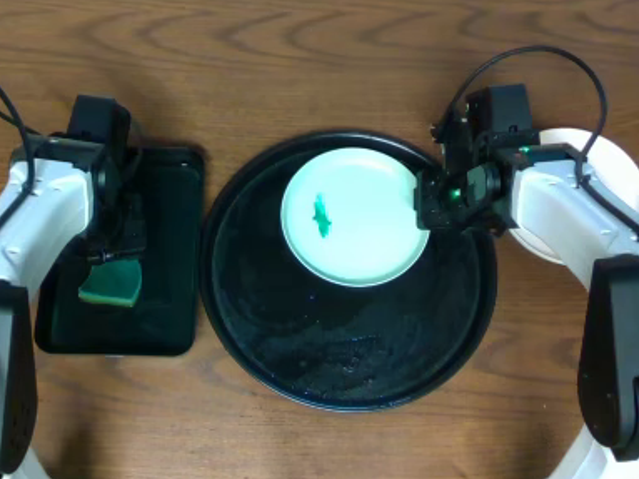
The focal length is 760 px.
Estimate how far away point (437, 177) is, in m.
0.852
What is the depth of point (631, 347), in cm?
48.1
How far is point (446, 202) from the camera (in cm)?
84.3
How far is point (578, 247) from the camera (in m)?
0.572
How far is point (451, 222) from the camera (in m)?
0.852
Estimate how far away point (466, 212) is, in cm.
81.7
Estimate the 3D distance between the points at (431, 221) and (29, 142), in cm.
44.2
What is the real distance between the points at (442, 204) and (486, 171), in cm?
16.0
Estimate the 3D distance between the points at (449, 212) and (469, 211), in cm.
4.0
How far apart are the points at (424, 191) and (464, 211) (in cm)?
5.3
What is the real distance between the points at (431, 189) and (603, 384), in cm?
38.0
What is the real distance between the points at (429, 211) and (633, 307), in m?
0.376
